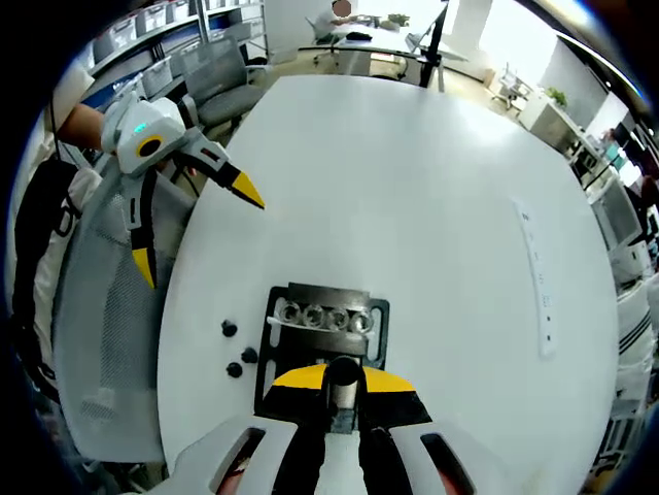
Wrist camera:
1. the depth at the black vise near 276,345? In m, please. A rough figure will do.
roughly 0.22 metres
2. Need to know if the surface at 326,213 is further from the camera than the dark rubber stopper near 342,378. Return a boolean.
true
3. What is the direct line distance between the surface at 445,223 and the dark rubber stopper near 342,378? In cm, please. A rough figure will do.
roughly 27 centimetres
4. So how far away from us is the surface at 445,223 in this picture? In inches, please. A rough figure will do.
roughly 12 inches
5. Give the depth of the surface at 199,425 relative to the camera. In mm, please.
roughly 176 millimetres
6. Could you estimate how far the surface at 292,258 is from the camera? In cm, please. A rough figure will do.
roughly 26 centimetres
